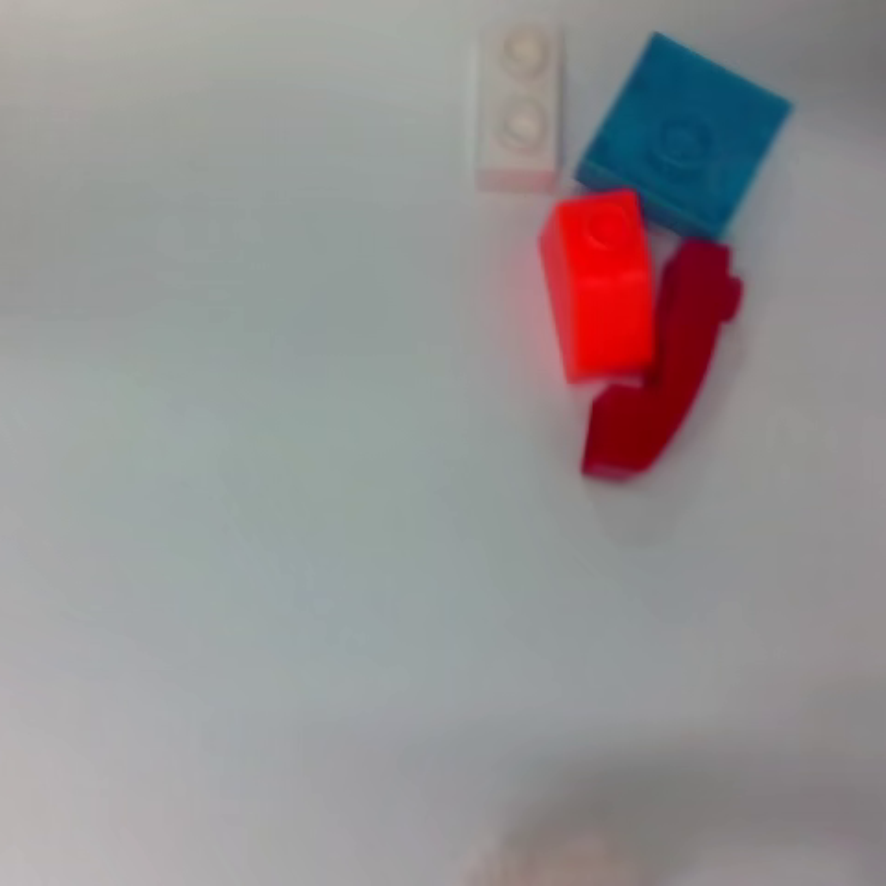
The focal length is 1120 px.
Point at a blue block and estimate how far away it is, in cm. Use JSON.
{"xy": [685, 137], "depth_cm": 22.7}
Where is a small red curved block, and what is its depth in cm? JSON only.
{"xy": [635, 423], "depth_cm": 21.4}
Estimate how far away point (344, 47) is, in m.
0.242
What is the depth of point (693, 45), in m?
0.241
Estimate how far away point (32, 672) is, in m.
0.216
